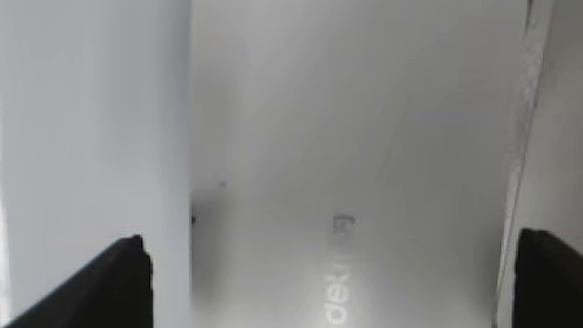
Q: If I wanted my jaws lined up with the eraser @ (354, 206), how far would I slide sideways in cm?
A: 0.5 centimetres to the right
Q: The eraser @ (354, 206) — depth in cm?
A: 12.0 centimetres
